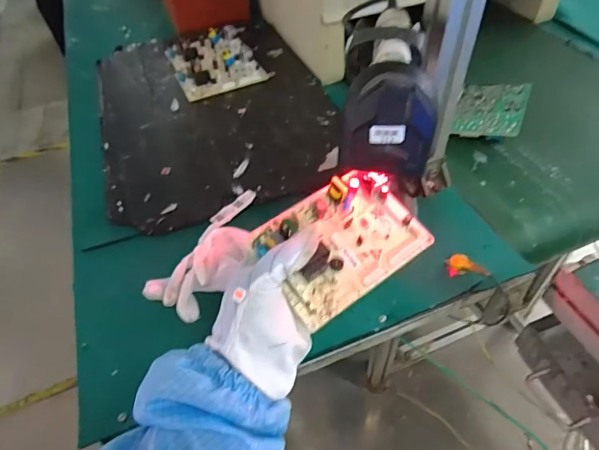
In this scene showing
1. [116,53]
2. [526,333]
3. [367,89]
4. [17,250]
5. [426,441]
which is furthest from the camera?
[17,250]

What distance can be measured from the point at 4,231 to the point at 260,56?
1422 mm

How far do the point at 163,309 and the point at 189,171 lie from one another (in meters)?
0.205

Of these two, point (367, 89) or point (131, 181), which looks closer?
point (367, 89)

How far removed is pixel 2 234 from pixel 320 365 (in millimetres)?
1695

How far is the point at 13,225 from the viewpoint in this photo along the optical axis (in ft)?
5.509

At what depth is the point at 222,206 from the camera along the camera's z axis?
1.689 feet

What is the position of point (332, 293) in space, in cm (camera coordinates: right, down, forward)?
(2.7, 5.6, 34.9)

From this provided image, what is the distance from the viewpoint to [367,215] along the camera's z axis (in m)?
0.386

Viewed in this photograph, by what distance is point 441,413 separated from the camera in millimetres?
1061

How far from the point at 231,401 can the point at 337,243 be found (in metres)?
0.156

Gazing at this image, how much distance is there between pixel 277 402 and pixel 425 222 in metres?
0.285

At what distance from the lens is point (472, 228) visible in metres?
0.481

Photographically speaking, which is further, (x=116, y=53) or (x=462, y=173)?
(x=116, y=53)

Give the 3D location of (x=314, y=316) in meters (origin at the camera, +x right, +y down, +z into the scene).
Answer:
(0.012, 0.073, 0.338)

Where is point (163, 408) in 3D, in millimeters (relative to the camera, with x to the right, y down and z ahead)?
(-88, 118, 272)

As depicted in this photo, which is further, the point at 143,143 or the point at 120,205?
the point at 143,143

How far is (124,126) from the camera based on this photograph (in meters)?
0.651

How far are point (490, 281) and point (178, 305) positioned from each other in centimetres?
31.0

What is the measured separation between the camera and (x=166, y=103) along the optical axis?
0.694 m

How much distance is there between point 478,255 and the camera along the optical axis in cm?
45.5

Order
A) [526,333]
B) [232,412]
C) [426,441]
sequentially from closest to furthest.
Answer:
[232,412], [526,333], [426,441]

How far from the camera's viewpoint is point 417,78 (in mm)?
314
